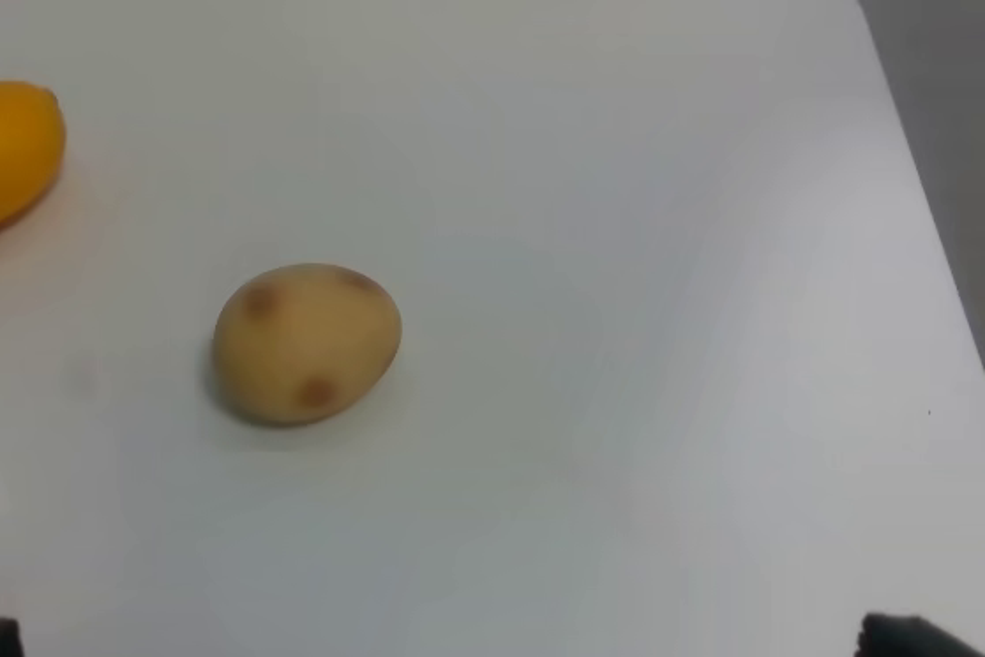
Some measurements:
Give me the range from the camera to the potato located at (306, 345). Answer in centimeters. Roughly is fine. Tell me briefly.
From the viewpoint of this photo, the potato located at (306, 345) is 41 centimeters away.
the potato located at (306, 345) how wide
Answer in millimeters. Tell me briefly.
In reality, the potato located at (306, 345) is 73 millimeters wide.
